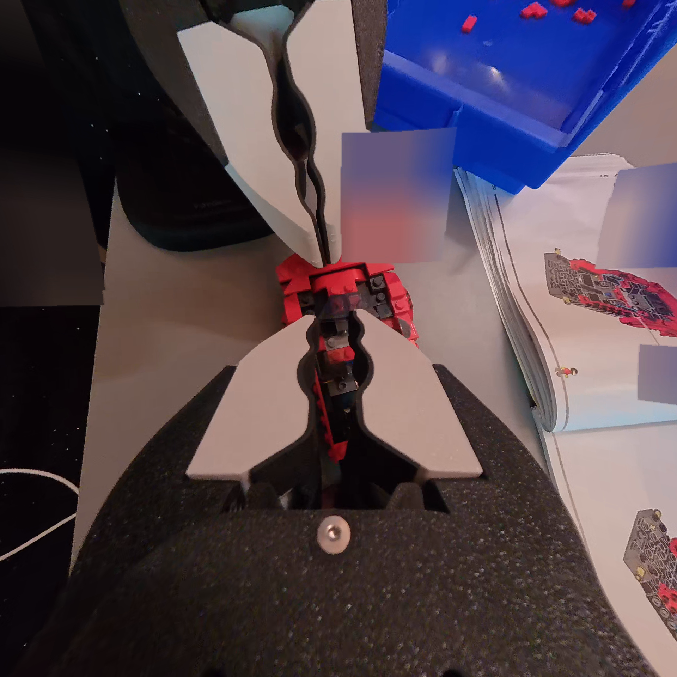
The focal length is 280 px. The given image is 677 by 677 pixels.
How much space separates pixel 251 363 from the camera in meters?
0.096

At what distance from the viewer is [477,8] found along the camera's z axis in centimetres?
26.1

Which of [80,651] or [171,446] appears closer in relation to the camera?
[80,651]

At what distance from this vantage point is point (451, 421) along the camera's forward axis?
75 millimetres

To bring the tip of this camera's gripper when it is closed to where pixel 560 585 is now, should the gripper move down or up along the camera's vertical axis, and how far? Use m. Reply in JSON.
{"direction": "down", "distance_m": 0.050}

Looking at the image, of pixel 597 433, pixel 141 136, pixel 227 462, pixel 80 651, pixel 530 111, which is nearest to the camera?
pixel 80 651

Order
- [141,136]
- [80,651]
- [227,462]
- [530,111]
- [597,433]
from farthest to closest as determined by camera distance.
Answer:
[530,111] → [141,136] → [597,433] → [227,462] → [80,651]

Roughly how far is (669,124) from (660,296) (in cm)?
16.9

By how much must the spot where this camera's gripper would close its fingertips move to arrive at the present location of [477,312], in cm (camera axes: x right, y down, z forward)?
(9.1, -0.7, 3.9)

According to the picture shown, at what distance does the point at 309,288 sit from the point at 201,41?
0.100 meters

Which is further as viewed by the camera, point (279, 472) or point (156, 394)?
point (156, 394)

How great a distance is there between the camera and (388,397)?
0.272 feet

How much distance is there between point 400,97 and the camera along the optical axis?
180mm

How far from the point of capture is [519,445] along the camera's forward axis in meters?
0.069

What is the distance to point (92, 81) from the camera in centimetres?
17.1

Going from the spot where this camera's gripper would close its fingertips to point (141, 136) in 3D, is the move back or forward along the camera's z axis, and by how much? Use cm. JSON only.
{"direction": "forward", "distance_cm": 5.1}

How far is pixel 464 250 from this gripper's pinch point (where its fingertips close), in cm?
11.4

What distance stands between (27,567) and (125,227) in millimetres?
210

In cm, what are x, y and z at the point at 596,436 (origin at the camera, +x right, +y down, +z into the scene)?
(14.5, 5.5, 16.0)

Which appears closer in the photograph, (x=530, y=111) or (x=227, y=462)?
(x=227, y=462)

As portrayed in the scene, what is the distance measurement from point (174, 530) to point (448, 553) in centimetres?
5.0

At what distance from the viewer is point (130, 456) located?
15.6 centimetres

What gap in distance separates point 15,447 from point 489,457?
0.241m

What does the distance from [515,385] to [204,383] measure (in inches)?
7.27

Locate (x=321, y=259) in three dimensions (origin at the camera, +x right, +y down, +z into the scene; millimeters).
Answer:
(-8, -38, 136)

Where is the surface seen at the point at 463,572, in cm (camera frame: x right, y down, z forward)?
(2.0, 3.7, 4.5)

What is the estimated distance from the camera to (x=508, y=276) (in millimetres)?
186
